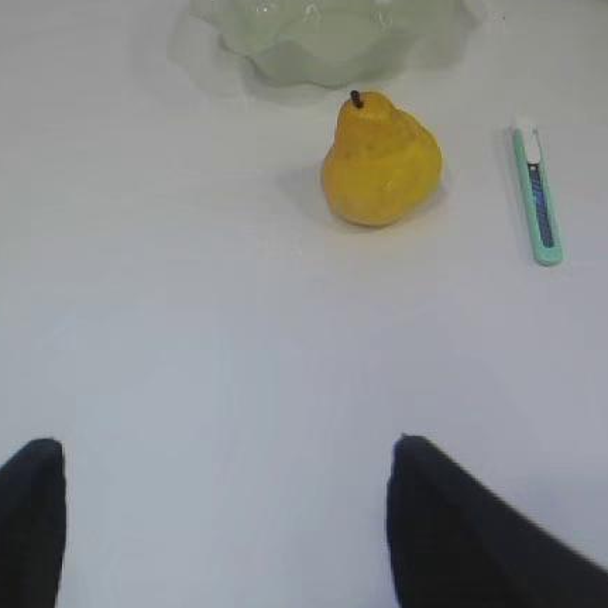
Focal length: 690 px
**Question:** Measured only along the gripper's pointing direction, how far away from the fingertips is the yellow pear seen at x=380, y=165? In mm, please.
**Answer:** 316 mm

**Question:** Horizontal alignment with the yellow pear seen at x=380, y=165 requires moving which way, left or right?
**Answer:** right

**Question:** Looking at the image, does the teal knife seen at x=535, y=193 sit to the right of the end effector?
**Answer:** yes

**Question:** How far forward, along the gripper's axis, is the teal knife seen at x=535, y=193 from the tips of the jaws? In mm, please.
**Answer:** 346 mm

